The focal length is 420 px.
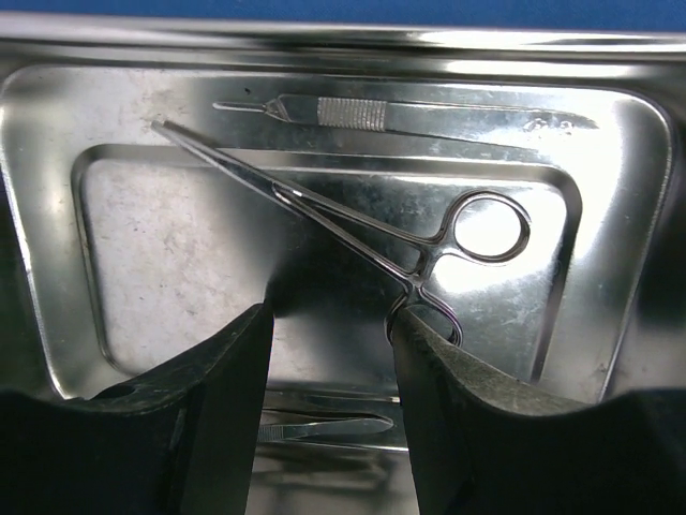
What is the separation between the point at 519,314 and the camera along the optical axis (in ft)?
0.490

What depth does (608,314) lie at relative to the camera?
0.483ft

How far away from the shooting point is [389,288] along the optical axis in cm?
14.9

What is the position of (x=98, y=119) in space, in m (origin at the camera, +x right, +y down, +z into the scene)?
(-0.078, -0.046, 0.137)

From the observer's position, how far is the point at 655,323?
0.144 m

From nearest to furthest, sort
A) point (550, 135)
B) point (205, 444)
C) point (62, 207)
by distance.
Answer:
1. point (205, 444)
2. point (550, 135)
3. point (62, 207)

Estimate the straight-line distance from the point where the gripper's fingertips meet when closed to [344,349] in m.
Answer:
0.019

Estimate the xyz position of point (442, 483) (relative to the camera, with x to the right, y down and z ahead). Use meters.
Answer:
(0.019, 0.041, 0.076)

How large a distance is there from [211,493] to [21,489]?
0.050 metres

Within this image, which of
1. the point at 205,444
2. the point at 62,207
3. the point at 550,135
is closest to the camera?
the point at 205,444

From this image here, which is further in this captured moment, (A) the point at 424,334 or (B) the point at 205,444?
(A) the point at 424,334

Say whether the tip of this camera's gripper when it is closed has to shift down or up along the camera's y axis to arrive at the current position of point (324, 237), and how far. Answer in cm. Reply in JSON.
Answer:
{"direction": "up", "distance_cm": 2.7}

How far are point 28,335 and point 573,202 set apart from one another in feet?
0.679

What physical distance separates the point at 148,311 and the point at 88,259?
0.095ft

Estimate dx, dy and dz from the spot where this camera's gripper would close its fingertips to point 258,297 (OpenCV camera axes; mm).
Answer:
(-26, -5, 6)

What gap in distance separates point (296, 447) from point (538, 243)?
12.5 centimetres

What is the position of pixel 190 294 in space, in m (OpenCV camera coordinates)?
(-0.054, 0.013, 0.156)

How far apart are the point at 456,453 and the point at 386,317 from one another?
8.7 cm

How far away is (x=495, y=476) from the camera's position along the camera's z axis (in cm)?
5.7

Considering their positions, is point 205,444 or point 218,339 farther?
point 218,339

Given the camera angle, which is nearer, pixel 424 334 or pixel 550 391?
pixel 424 334

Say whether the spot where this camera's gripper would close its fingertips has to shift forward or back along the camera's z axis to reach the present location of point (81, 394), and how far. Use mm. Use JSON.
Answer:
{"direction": "forward", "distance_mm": 28}

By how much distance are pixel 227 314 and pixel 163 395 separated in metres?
0.090

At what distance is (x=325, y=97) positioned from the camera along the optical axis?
0.127m

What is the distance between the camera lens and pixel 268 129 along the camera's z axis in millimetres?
133

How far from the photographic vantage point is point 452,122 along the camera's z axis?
127mm

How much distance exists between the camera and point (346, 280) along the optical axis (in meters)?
0.150
